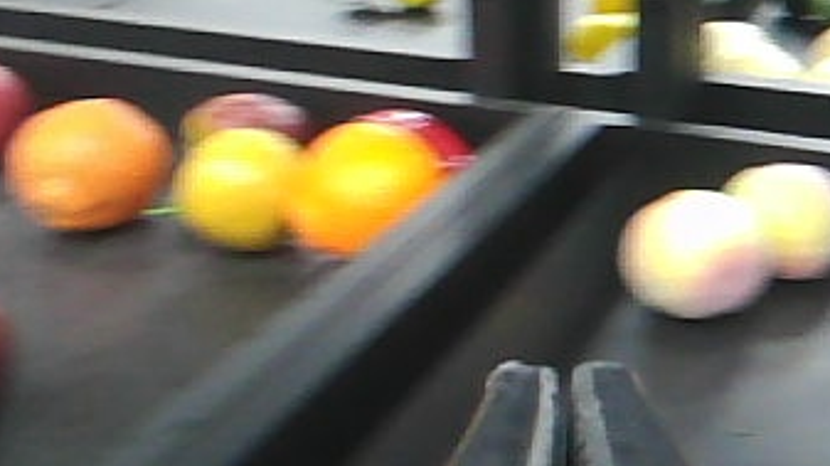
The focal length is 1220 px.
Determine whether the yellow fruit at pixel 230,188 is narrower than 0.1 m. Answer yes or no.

Yes.

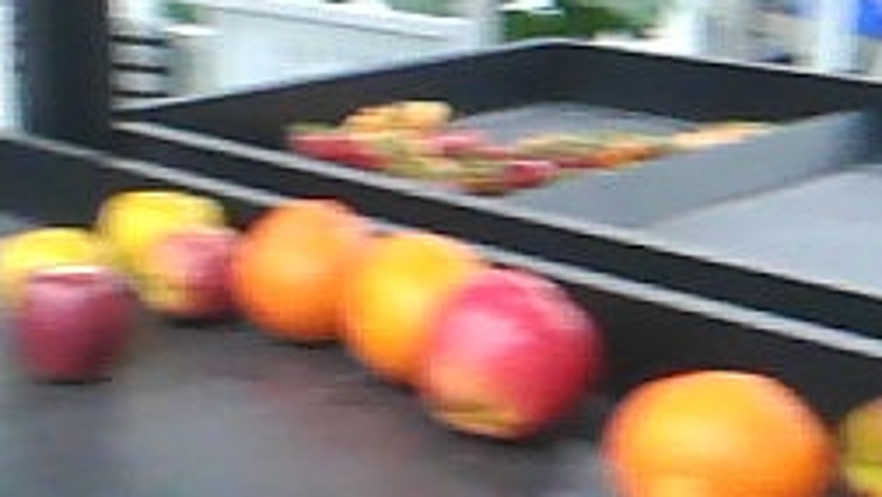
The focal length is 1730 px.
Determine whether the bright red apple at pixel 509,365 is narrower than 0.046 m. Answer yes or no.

No.

